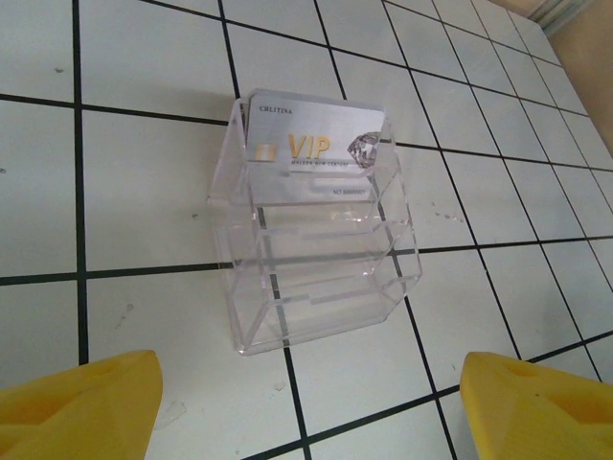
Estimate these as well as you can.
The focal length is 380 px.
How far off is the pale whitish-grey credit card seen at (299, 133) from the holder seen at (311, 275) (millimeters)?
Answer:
about 88mm
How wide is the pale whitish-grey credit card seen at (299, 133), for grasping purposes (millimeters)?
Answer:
about 56mm
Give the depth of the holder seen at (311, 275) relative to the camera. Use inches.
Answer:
about 9.4in
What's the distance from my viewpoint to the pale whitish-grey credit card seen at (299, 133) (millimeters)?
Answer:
about 202mm
